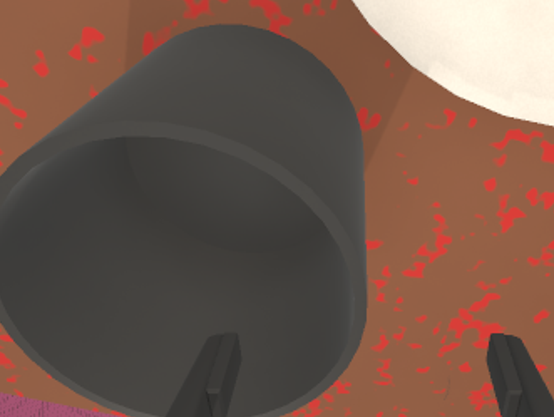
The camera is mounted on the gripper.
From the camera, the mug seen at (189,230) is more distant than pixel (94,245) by 4 cm.
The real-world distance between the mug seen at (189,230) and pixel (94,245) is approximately 5 cm.
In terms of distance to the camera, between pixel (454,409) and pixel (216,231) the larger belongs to pixel (454,409).
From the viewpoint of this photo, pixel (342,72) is 19 cm away.
